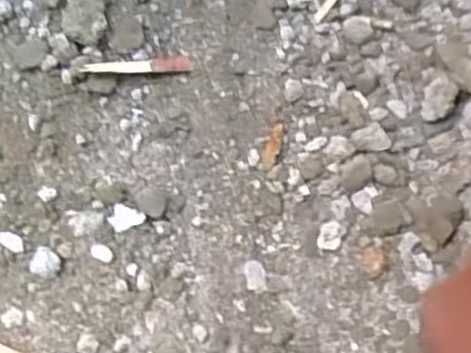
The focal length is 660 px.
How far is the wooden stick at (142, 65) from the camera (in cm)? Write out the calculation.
Opposite edges: (82, 72), (192, 63)
True size ≈ 8.6 cm
Size in the image = sqrt((192 - 82)^2 + (72 - 63)^2) = 110 px
Distance from the camera = focal length * true size / size in the image = 660 * 8.6 / 110 = 51.6 cm
